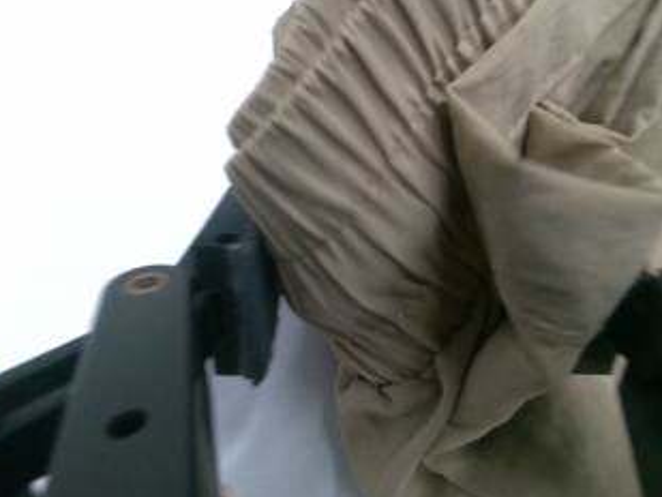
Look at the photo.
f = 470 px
- Tell me the distance from the viewpoint to pixel (129, 326). Tell me briefly.
- It's about 6.9 centimetres away.
- How far off is pixel (292, 189) from whoever took this picture? Tell me briefly.
- I'd estimate 7.8 centimetres.
- Estimate the distance from the camera to pixel (455, 226). Tell me briefly.
- 8.1 centimetres.
- Need depth of pixel (525, 431) from the camera. Tell me briefly.
- That's 10.9 centimetres.
